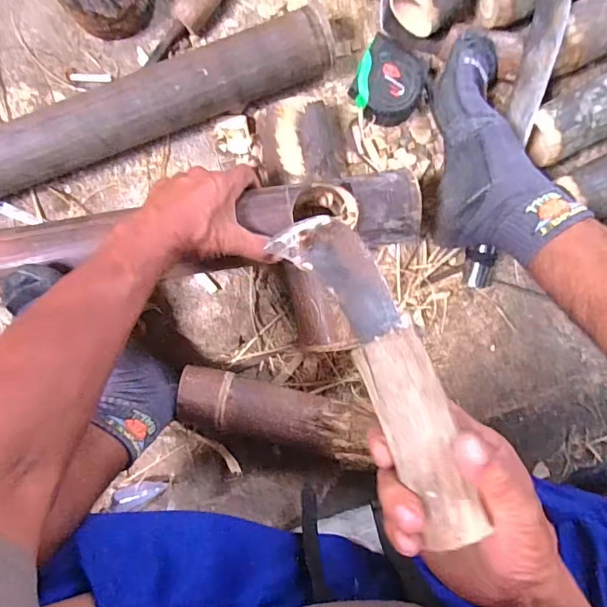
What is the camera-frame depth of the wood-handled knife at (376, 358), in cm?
29.9
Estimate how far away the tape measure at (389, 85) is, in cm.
57.2
